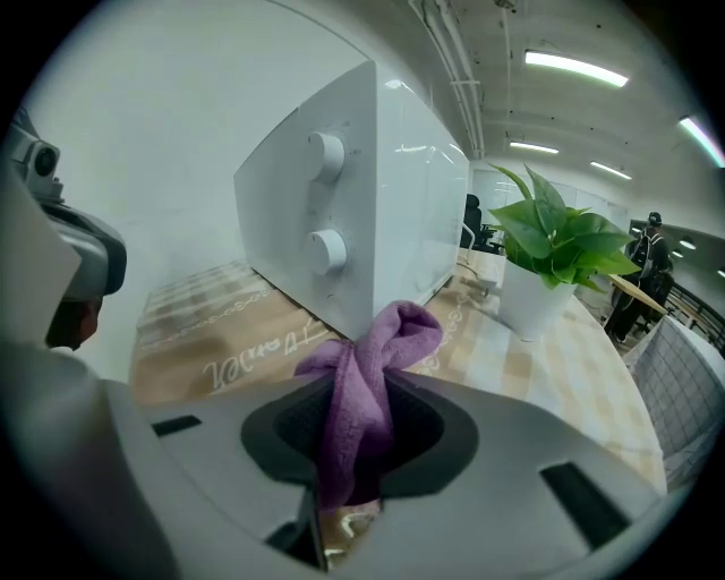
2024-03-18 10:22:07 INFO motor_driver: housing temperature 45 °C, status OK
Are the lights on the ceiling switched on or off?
The ceiling lights are switched on.
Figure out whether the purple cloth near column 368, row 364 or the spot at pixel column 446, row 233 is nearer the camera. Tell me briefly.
The purple cloth near column 368, row 364 is closest.
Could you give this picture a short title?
Robot gripper at a checkered table
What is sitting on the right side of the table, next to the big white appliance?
A leafy green potted plant
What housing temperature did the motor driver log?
The motor driver logged a housing temperature of 45 °C.
